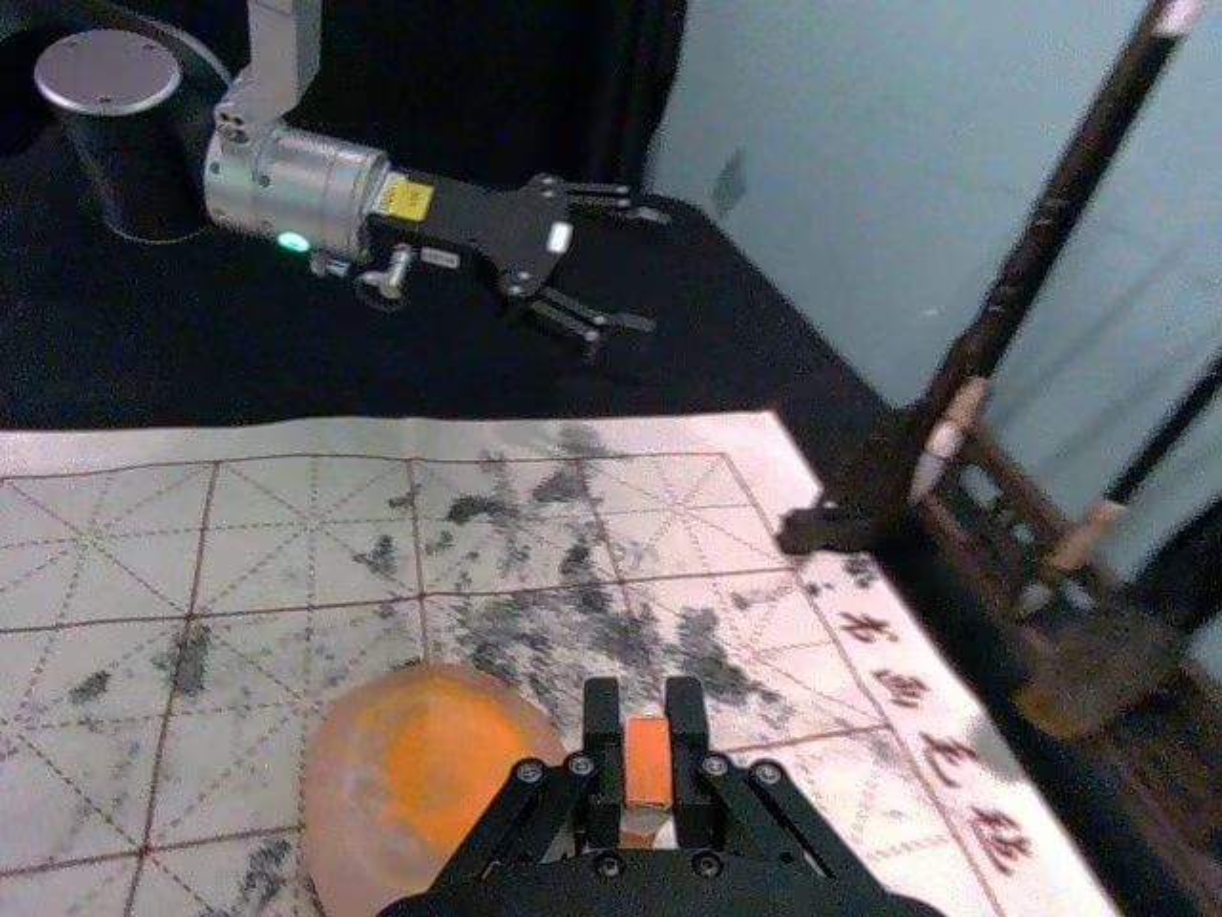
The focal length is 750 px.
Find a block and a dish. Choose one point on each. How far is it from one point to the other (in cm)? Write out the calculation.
Block: at (650, 767), depth ~ 14.3 cm
Dish: at (346, 812), depth ~ 26.2 cm
Gap in the image plane ~ 11.9 cm
Depth gap = 26.2 - 14.3 = 11.9 cm
Total distance = sqrt(gap in the image plane**2 + depth gap**2) = sqrt(11.9**2 + 11.9**2) = 16.8 cm
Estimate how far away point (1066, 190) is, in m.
0.284
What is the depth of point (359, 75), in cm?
85.3
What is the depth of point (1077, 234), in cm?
42.2
